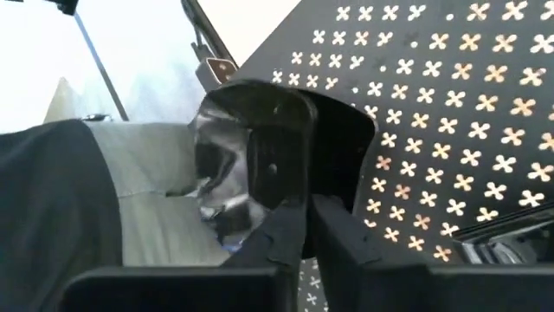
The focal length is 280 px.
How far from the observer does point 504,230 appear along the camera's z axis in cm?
10.7

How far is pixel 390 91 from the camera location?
0.429ft

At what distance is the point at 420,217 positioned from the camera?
0.424ft

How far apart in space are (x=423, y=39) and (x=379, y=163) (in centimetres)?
5.8

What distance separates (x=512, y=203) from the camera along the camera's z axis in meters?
0.109

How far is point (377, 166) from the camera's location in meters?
0.138

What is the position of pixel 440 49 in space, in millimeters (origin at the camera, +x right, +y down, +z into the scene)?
(67, -45, 118)

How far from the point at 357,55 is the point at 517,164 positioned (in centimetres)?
8.1

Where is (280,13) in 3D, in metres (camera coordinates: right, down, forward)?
(-0.001, -0.168, 0.328)

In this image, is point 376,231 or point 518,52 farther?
point 376,231

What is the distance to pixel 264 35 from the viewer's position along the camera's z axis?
345 millimetres

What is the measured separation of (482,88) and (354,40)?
60 mm

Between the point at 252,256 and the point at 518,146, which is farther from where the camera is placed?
the point at 518,146

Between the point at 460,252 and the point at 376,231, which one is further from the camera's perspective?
the point at 376,231

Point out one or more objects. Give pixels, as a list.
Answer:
- dark glossy dish (260, 151)

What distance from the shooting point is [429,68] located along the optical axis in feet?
0.395

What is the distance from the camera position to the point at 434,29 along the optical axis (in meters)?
0.118

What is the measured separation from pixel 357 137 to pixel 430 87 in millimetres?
39
